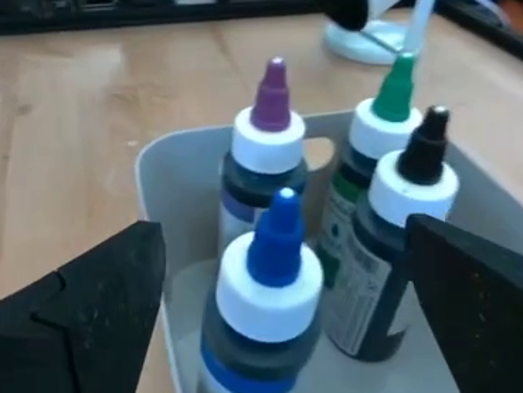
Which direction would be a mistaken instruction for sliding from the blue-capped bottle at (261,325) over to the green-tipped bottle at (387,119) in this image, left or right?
left
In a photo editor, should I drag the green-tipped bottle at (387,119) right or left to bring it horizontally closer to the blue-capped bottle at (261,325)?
left
